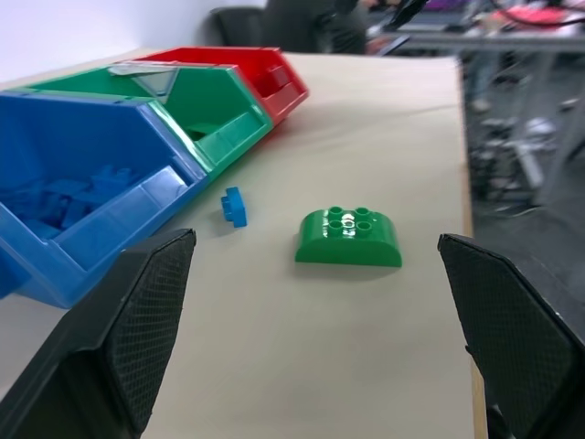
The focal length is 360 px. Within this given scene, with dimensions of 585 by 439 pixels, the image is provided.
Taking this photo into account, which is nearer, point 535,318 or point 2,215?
point 535,318

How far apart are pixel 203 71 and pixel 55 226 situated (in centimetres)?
19.1

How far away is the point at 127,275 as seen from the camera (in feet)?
0.226

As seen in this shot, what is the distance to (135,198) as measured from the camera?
20.6 centimetres

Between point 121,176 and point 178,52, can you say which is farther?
point 178,52

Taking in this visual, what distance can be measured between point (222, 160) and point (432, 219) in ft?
0.517

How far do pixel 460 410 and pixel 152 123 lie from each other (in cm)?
23.1

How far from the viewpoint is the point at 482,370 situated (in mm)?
79

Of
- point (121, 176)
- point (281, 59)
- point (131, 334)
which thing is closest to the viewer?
point (131, 334)

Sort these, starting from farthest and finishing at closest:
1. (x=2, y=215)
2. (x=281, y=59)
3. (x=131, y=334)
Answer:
(x=281, y=59) > (x=2, y=215) > (x=131, y=334)

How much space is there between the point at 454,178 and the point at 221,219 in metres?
0.194

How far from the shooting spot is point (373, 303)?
187 millimetres

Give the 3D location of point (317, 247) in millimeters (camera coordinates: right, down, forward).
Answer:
(15, 16, 213)

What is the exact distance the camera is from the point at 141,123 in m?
0.239

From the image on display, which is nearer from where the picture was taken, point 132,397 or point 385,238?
point 132,397

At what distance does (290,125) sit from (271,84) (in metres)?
0.056

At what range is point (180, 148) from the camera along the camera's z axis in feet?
0.794

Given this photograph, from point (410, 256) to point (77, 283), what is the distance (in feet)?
0.585

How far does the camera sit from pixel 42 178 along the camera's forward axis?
0.273m

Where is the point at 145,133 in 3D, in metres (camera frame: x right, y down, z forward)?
(-0.098, -0.059, 0.241)

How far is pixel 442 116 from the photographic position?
42.9cm

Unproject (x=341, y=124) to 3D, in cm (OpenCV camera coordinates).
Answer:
(5.8, -11.3, 42.1)

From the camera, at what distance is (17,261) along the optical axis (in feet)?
0.505
